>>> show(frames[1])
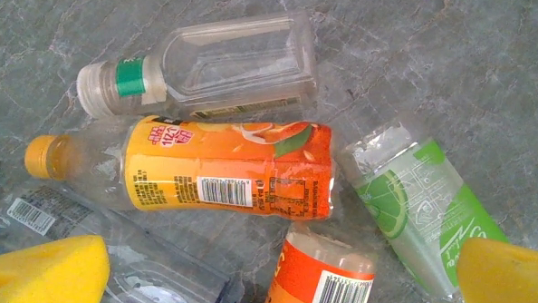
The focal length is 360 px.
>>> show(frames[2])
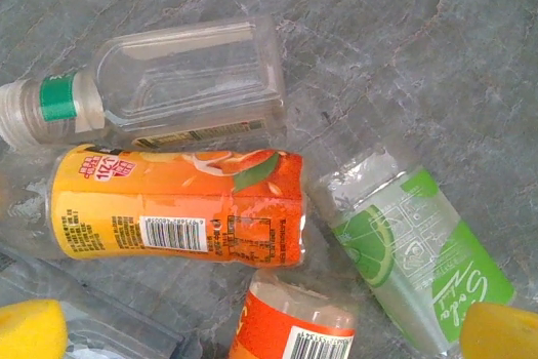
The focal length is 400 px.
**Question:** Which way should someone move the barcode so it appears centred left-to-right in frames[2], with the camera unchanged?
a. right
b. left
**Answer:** a. right

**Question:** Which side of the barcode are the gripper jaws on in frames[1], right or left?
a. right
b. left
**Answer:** a. right

